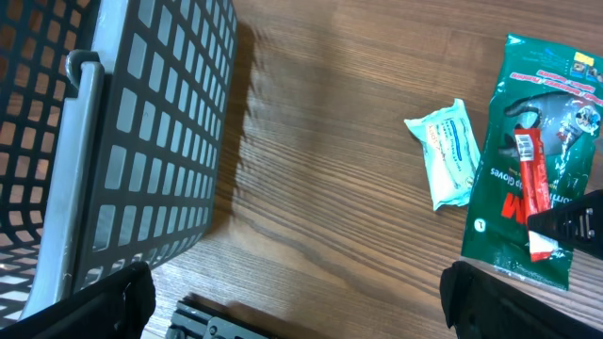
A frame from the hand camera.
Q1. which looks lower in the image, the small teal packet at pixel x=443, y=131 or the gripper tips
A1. The gripper tips.

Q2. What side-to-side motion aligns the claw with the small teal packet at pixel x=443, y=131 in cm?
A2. Right 16.8 centimetres.

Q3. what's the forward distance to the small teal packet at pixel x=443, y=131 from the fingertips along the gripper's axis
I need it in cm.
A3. 27.5 centimetres.

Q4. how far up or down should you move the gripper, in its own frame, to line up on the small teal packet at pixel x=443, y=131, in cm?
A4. Down 4.6 centimetres.

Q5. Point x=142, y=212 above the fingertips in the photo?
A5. Yes.

